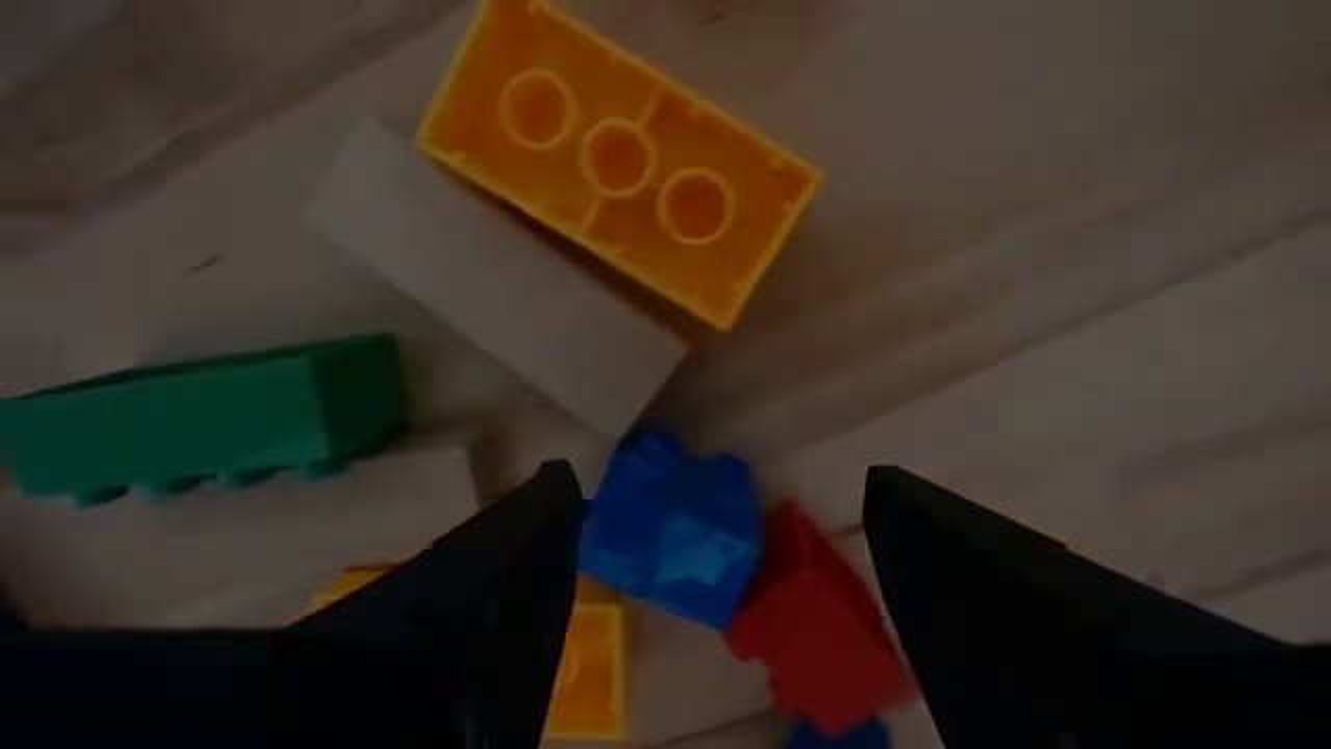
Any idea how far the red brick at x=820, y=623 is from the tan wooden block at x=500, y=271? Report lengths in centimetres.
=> About 8.8 centimetres apart.
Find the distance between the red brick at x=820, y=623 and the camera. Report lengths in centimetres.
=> The depth is 12.2 centimetres.
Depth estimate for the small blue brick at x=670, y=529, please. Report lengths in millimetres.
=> About 119 millimetres from the camera.
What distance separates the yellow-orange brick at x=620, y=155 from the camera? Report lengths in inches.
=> Roughly 4.6 inches.
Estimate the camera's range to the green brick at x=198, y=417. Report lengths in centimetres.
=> Estimated at 12.2 centimetres.
